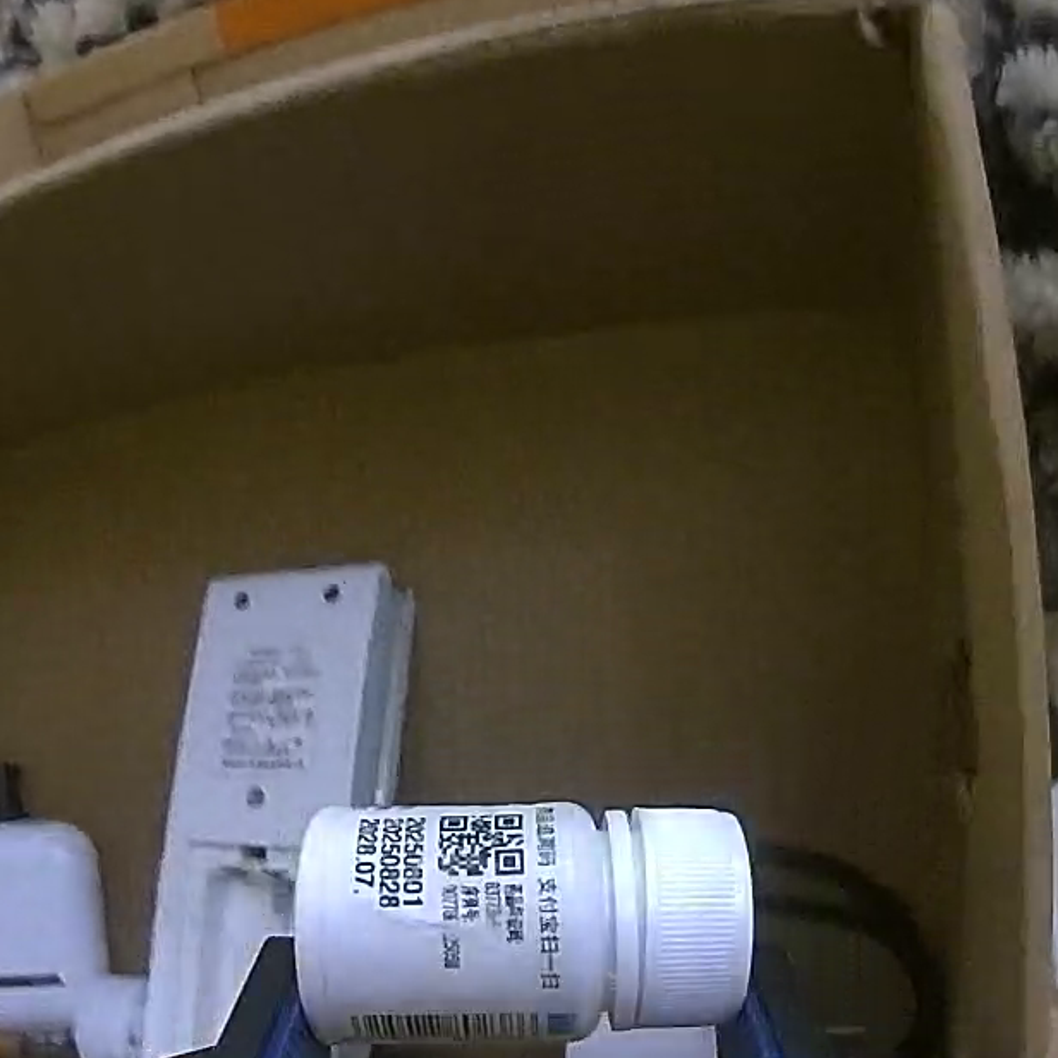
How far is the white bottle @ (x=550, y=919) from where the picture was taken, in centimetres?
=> Depth: 10.4 cm.
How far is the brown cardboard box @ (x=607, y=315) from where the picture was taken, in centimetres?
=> Depth: 19.8 cm.
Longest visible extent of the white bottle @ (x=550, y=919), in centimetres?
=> Maybe 4.7 cm.
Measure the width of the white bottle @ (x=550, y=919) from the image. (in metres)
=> Close to 0.025 m.
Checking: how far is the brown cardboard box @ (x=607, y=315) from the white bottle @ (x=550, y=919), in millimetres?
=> 131 mm or so.
